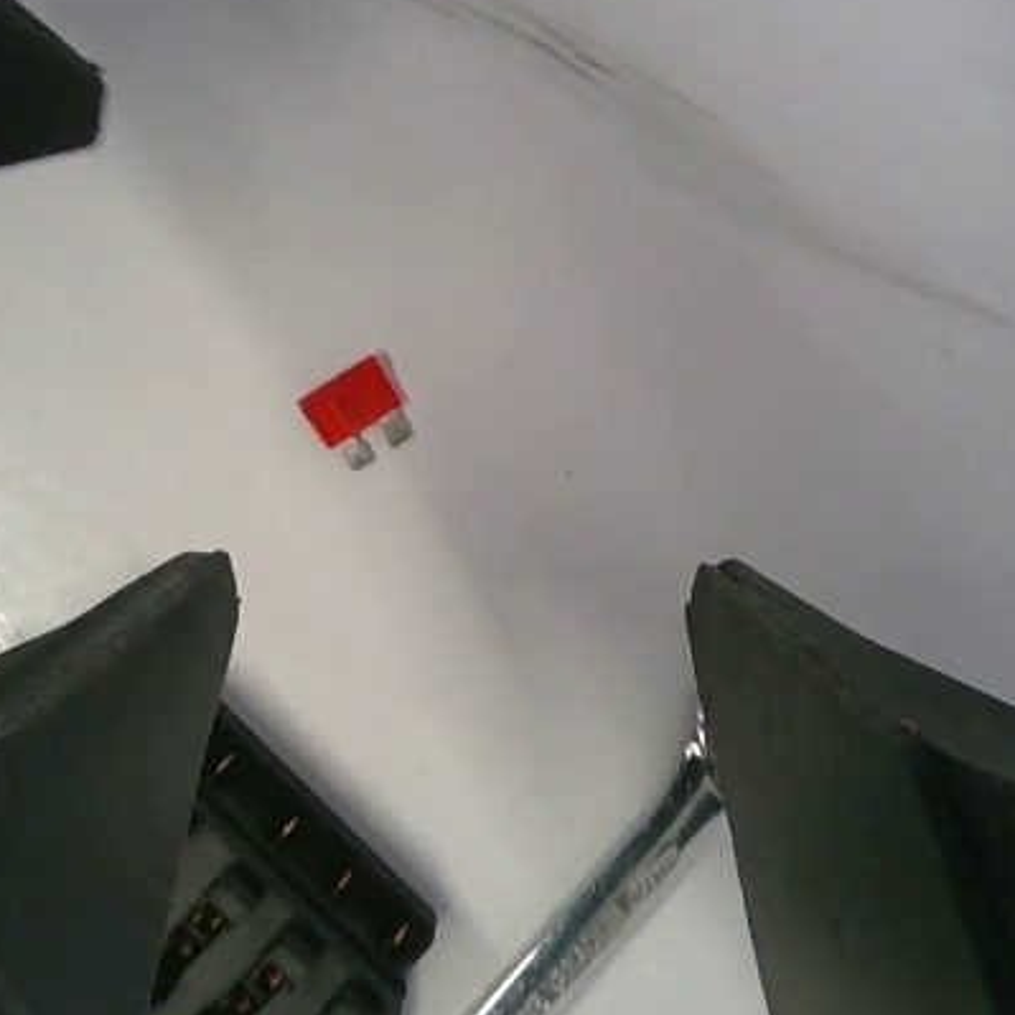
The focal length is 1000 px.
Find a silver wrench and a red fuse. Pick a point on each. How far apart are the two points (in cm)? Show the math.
Silver wrench: pixel (515, 1008), depth: about 20.6 cm
Red fuse: pixel (362, 400), depth: about 21.1 cm
Offset across the image: about 13.1 cm
Depth offset = 21.1 - 20.6 = 0.5 cm
Distance = sqrt(offset across the image^2 + depth offset^2) = sqrt(13.1^2 + 0.5^2) = 13.1 cm
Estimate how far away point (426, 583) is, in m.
0.211
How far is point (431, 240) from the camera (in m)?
0.214
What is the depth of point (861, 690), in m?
0.091
